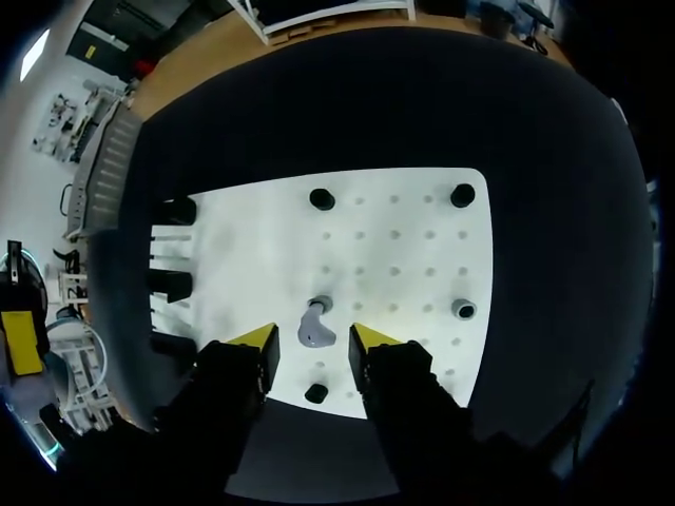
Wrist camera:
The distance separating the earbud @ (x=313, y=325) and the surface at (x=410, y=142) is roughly 12.1cm.
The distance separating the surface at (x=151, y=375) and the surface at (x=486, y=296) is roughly 37.9cm.
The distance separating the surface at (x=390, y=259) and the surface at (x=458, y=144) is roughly 8.8cm.
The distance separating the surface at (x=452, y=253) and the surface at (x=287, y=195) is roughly 10.8cm.
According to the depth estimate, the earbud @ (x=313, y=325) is 9.8cm from the camera.
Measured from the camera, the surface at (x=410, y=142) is 12.4cm away.
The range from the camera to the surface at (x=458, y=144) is 11.4cm.
